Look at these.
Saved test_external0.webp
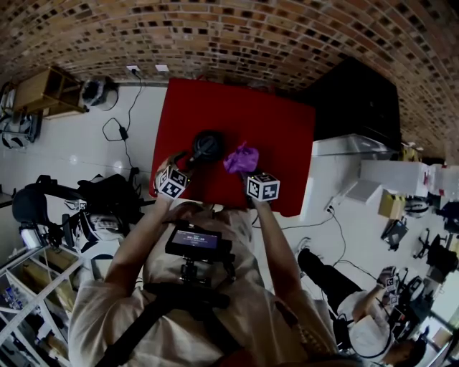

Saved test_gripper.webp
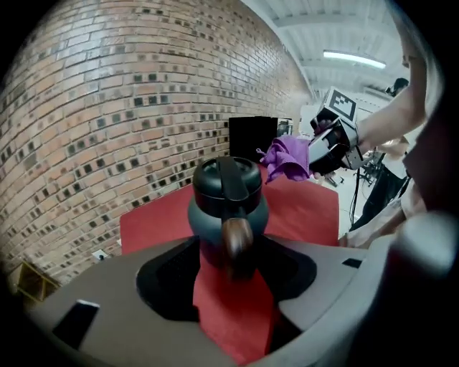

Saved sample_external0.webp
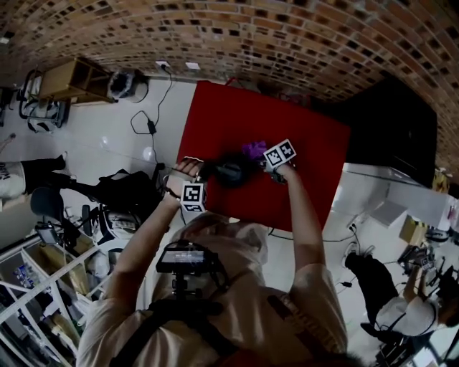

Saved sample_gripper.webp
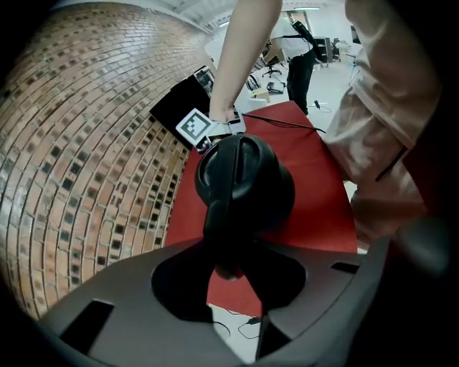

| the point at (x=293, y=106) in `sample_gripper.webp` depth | 42.6 centimetres |
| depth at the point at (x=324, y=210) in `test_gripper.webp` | 33.6 centimetres |
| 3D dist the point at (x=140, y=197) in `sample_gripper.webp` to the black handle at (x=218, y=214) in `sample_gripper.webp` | 64.5 centimetres |
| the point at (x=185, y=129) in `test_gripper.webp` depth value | 62.5 centimetres |
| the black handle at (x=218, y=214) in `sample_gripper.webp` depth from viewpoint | 7.8 centimetres |
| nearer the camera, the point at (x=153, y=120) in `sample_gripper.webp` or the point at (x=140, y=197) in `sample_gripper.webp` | the point at (x=140, y=197) in `sample_gripper.webp` |
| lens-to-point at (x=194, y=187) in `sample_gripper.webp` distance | 44.7 centimetres |
